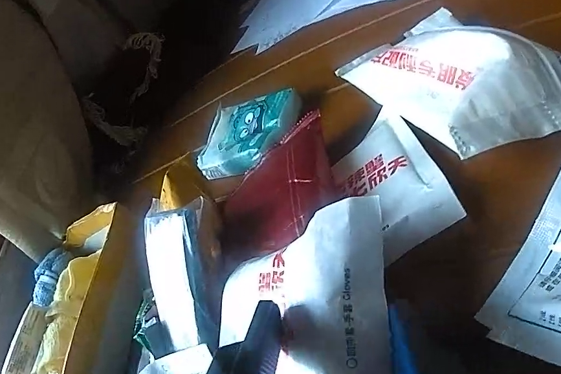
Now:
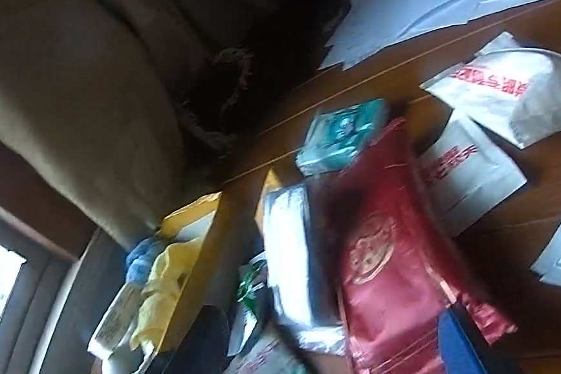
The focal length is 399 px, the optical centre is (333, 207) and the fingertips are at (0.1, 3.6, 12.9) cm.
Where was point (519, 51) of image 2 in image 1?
[461, 30]
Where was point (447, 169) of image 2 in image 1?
[367, 186]
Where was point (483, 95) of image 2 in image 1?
[413, 86]
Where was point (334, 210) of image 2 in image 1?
[227, 235]
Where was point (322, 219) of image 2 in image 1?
[214, 245]
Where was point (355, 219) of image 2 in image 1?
[251, 248]
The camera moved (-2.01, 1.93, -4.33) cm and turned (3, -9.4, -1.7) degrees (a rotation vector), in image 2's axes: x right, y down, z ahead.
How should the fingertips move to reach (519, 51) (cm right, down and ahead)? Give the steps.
Same point in image 1: (461, 30)
Lens distortion: too large to triangulate
Depth by eye ≈ 18.1 cm
Right of the camera ≈ 9.8 cm
Down from the camera ≈ -8.2 cm
Offset = (right, down, depth) - fingertips = (9.8, -8.2, 18.1) - (0.1, 3.6, 12.9) = (9.7, -11.8, 5.2) cm
Between the fingers? no
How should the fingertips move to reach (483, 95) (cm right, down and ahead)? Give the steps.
Same point in image 1: (413, 86)
Lens distortion: too large to triangulate
Depth by eye ≈ 20.5 cm
Right of the camera ≈ 8.3 cm
Down from the camera ≈ -6.2 cm
Offset = (right, down, depth) - fingertips = (8.3, -6.2, 20.5) - (0.1, 3.6, 12.9) = (8.2, -9.8, 7.6) cm
Between the fingers? no
